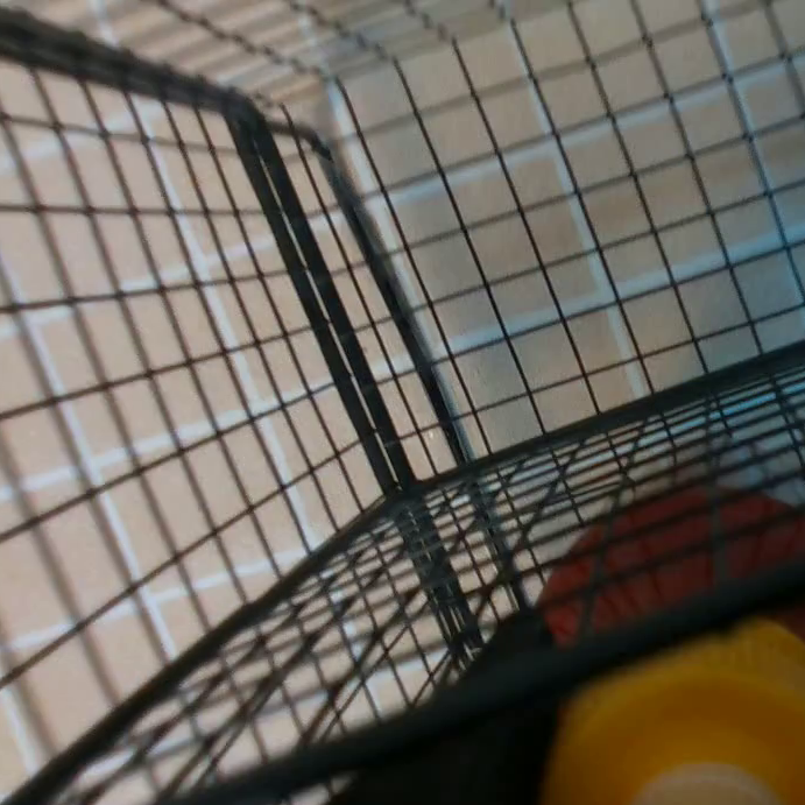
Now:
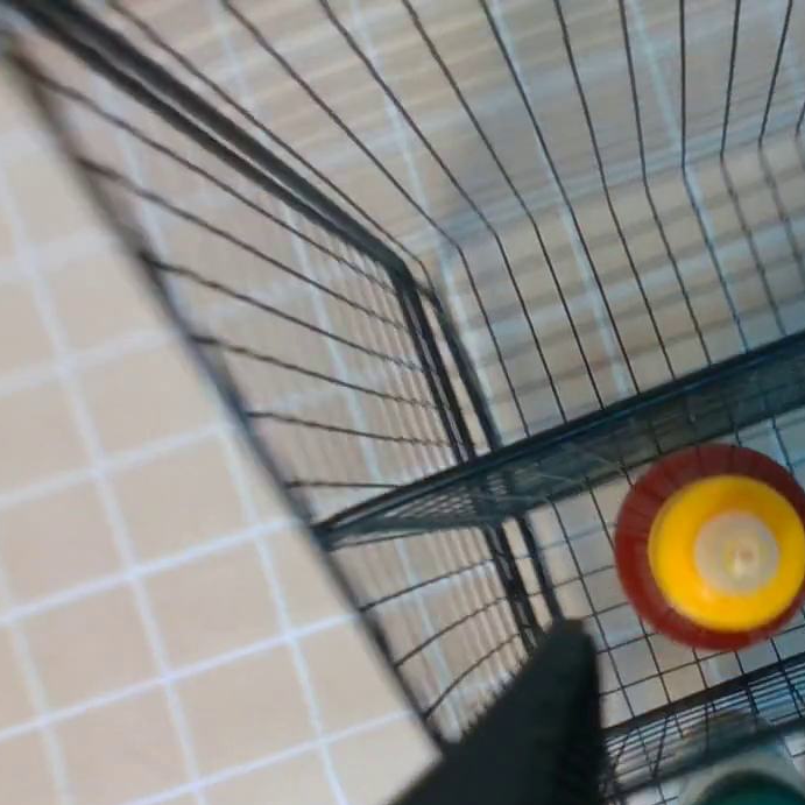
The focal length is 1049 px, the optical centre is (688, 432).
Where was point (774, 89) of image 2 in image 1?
out of view
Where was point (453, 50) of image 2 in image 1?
out of view
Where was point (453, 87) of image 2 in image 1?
out of view
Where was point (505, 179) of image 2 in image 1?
out of view
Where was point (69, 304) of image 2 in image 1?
out of view
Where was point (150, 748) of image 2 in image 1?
out of view
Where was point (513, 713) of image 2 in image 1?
on the gripper
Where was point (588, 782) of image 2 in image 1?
on the gripper
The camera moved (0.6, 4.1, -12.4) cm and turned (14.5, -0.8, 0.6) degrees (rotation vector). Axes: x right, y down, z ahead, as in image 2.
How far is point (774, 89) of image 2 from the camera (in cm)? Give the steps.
Same point in image 1: out of view, so can't triangulate
Depth by eye ≈ 39.4 cm
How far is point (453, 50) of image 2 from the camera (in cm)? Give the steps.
Same point in image 1: out of view, so can't triangulate
Depth by eye ≈ 39.7 cm
